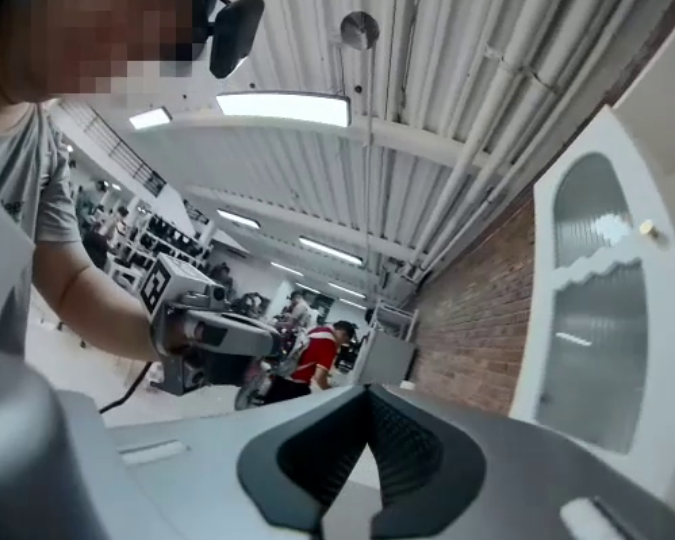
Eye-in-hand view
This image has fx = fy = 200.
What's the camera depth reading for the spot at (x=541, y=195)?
Around 0.333 m.
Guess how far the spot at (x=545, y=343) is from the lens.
Around 0.216 m.
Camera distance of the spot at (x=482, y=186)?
Around 1.067 m.
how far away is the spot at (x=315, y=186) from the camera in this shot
Around 2.703 m.
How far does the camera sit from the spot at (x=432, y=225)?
Around 1.682 m.
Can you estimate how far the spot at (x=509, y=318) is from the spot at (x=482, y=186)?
Around 0.859 m.
